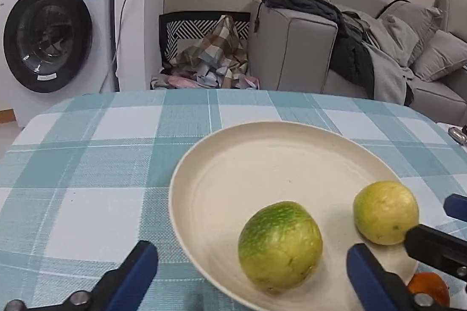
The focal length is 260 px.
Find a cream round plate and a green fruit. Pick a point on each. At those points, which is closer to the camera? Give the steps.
Cream round plate: at (241, 169), depth ≈ 23.0 cm
Green fruit: at (281, 240), depth ≈ 12.6 cm
Comparison: 12.6 < 23.0
Closer to the camera: green fruit
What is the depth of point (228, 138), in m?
0.239
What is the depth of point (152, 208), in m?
0.193
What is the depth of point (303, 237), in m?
0.129
